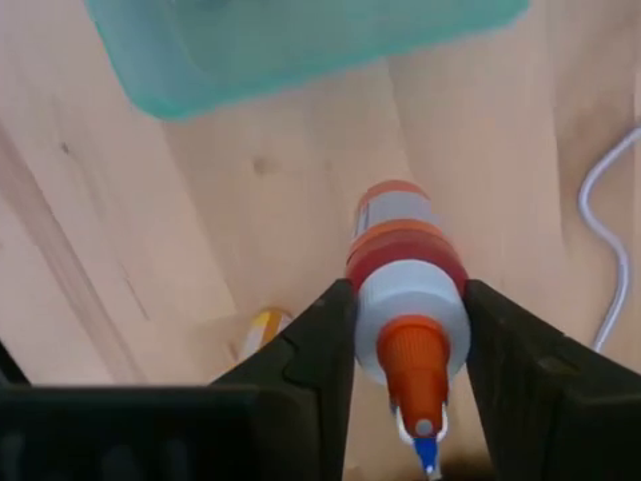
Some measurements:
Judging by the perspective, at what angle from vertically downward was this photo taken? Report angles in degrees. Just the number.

24

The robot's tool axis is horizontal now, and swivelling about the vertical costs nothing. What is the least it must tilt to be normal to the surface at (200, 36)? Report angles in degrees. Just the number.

90

